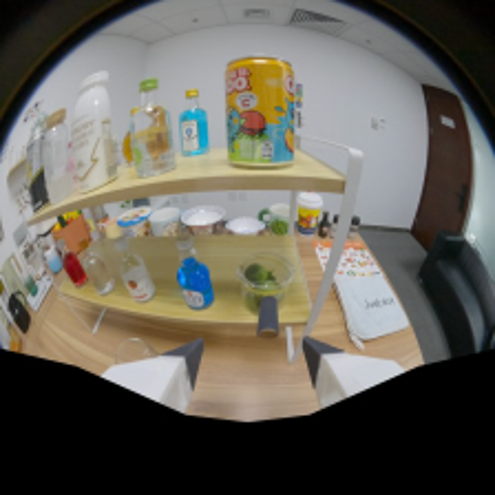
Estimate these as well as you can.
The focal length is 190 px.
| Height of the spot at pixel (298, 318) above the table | 15.9 cm |
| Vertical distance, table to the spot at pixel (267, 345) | 0.0 cm |
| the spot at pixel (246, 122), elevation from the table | 36.5 cm |
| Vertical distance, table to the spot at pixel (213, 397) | 0.0 cm |
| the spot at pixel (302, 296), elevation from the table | 15.9 cm |
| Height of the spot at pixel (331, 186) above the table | 32.3 cm |
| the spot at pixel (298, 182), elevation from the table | 32.4 cm |
